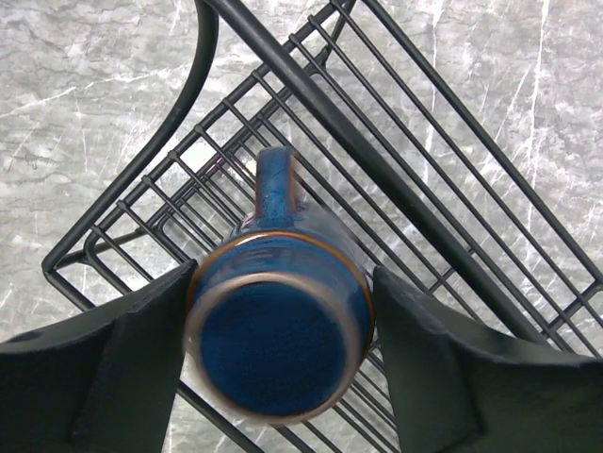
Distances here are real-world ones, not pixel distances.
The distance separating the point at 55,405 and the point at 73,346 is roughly 0.010 metres.
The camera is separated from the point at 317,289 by 0.106 metres.
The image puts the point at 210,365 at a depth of 0.110 metres.
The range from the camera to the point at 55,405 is 0.063 metres.
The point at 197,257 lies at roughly 0.324 metres from the camera.
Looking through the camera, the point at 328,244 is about 0.125 metres away.
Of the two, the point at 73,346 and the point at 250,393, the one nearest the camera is the point at 73,346.
